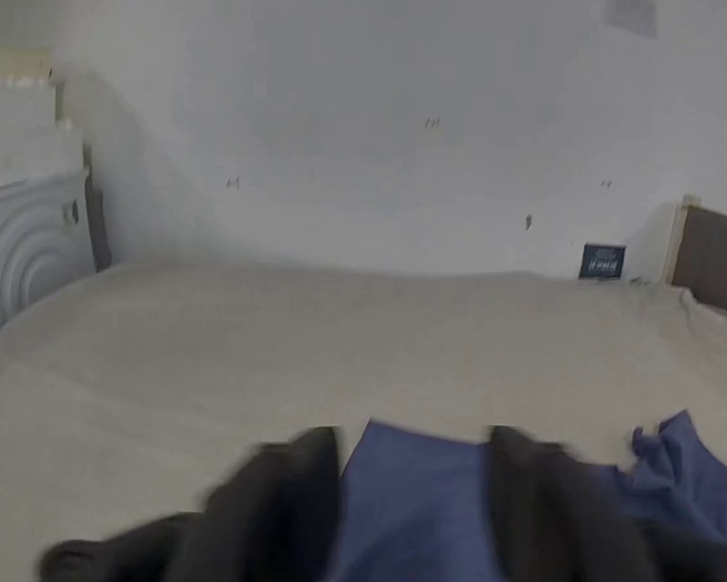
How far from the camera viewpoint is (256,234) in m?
1.217

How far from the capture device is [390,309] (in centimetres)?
88.4

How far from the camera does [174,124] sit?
110.5 centimetres

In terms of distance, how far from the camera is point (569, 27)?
833 millimetres

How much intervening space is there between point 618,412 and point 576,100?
961mm

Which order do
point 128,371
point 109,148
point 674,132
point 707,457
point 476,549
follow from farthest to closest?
point 109,148 → point 674,132 → point 128,371 → point 707,457 → point 476,549

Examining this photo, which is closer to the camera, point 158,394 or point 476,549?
point 476,549

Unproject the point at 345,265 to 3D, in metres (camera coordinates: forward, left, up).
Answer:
(1.218, 0.061, 0.083)

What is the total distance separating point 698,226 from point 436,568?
4.159ft

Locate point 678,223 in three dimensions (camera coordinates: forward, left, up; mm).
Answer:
(976, -1125, 233)

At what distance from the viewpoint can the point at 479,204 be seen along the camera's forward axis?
1097 millimetres

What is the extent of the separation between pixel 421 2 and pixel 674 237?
47.07 inches

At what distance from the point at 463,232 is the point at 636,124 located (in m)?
0.731

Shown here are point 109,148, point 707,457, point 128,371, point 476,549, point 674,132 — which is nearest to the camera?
point 476,549

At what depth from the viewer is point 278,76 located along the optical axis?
1014 mm

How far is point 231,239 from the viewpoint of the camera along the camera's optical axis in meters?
1.235

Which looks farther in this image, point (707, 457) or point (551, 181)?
point (551, 181)

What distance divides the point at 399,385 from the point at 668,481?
44.9 centimetres

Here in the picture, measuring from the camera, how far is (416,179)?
1.092 metres

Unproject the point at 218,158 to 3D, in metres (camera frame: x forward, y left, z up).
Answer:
(1.135, 0.498, 0.435)

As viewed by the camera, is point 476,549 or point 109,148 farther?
point 109,148

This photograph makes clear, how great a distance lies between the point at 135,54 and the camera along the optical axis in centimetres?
101.4

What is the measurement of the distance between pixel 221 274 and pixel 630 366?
1099mm
